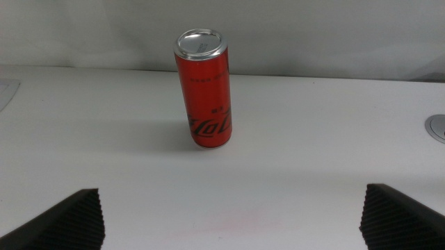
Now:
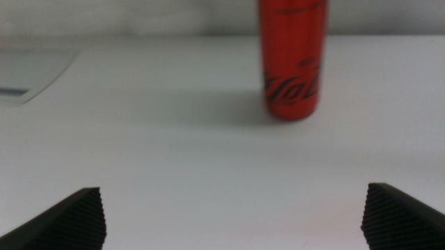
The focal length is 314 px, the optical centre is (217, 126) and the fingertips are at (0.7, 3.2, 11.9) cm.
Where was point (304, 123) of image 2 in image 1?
[221, 149]
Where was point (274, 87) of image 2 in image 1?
[196, 125]
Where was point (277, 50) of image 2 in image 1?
[195, 102]
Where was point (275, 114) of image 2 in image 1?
[199, 144]
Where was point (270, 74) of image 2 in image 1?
[193, 117]
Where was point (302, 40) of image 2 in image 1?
[212, 97]
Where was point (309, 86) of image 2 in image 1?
[221, 125]
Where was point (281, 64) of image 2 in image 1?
[200, 111]
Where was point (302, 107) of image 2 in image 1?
[218, 139]
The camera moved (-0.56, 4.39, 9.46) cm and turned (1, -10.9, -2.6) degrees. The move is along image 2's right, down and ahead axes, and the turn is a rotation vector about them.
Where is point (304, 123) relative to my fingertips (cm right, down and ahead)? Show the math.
In image 1: (221, 149)
Lens distortion: small
With the camera's turn undone = (221, 149) rotated by (-1, 10.9, 2.6) degrees = (280, 157)
Shift in y = 157 - 123 = 34 px
Pixels from centre = 157 - 126 = 31 px
Depth = (focal length * move down - pixels from centre * move ahead) / shift = (314 * 4.39 - 31 * 9.46) / 34 = (1378.46 - 293.26) / 34 = 1085.2 / 34 = 31.9 cm
Right of the camera = (x - centre x) * depth / focal length = (304 - 217) * 31.9 / 314 = 8.8 cm
Down from the camera = (y - centre y) * depth / focal length = (123 - 126) * 31.9 / 314 = -0.3 cm
From the fingertips = (right, down, depth) - fingertips = (8.8, -0.3, 31.9) - (0.7, 3.2, 11.9) = (8.1, -3.5, 20.0) cm
Between the fingers? no
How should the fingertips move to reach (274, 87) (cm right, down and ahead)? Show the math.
In image 1: (196, 125)
Lens distortion: small
With the camera's turn undone = (196, 125) rotated by (-1, 10.9, 2.6) degrees = (256, 131)
Shift in y = 131 - 87 = 44 px
Pixels from centre = 131 - 126 = 5 px
Depth = (focal length * move down - pixels from centre * move ahead) / shift = (314 * 4.39 - 5 * 9.46) / 44 = (1378.46 - 47.3) / 44 = 1331.16 / 44 = 30.3 cm
Right of the camera = (x - centre x) * depth / focal length = (274 - 217) * 30.3 / 314 = 5.5 cm
Down from the camera = (y - centre y) * depth / focal length = (87 - 126) * 30.3 / 314 = -3.8 cm
From the fingertips = (right, down, depth) - fingertips = (5.5, -3.8, 30.3) - (0.7, 3.2, 11.9) = (4.8, -7.0, 18.4) cm
Between the fingers? no
